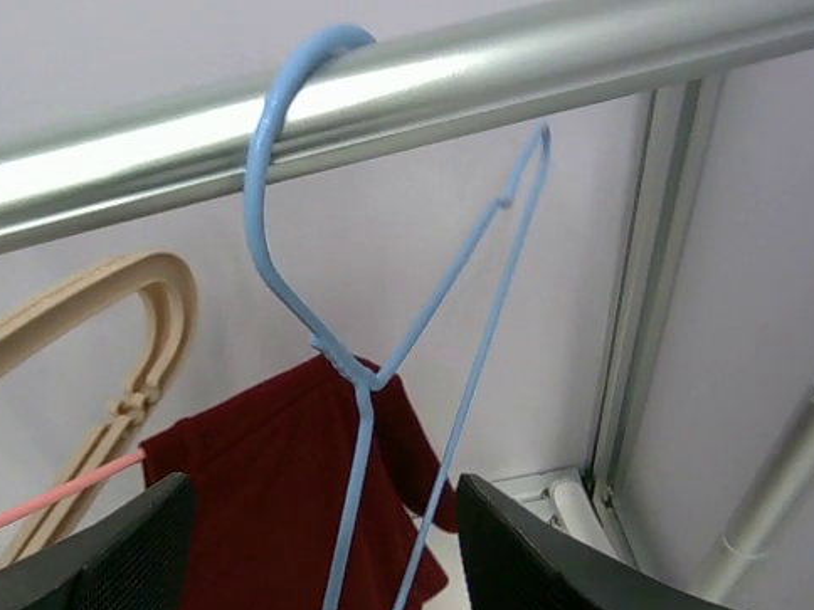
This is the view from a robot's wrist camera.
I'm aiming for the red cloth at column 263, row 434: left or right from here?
Left.
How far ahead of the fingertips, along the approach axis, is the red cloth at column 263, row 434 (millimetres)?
97 mm.
